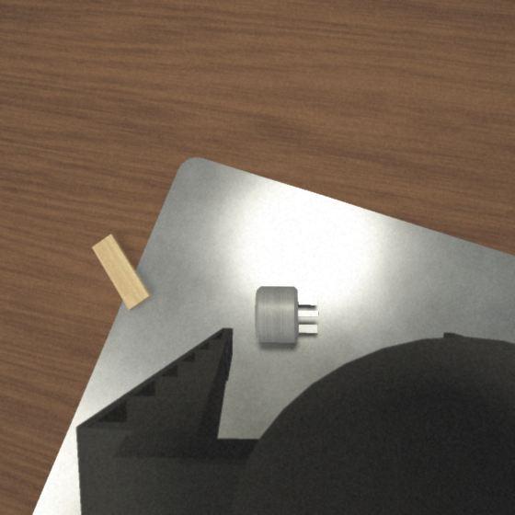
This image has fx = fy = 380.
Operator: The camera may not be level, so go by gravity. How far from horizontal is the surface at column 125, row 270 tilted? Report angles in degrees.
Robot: 1 degree
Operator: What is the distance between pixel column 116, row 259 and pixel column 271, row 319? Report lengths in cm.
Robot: 15 cm
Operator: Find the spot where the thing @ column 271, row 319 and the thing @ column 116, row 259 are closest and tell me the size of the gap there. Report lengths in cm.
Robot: 10 cm
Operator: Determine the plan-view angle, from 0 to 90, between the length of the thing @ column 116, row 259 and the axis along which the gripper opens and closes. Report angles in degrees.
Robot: 54 degrees
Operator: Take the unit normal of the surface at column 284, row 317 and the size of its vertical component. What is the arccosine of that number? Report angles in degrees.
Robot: 4 degrees
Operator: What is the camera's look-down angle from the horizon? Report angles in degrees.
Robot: 78 degrees
